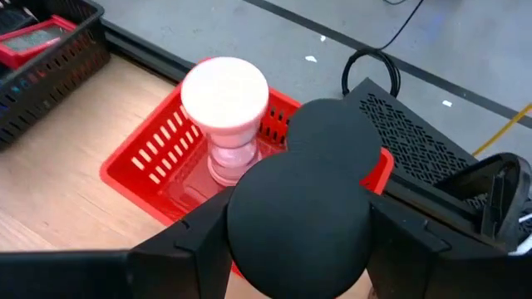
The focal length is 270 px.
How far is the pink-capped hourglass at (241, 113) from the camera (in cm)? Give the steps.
True size: about 3.6 cm
Edge pixels: (201, 130), (267, 103)
Size in the image = sqrt((267 - 201)^2 + (130 - 103)^2) = 71 px
Distance from the camera = focal length * true size / size in the image = 270 * 3.6 / 71 = 13.7 cm
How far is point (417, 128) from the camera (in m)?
0.610
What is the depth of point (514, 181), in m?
0.211
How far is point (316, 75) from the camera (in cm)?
141.0
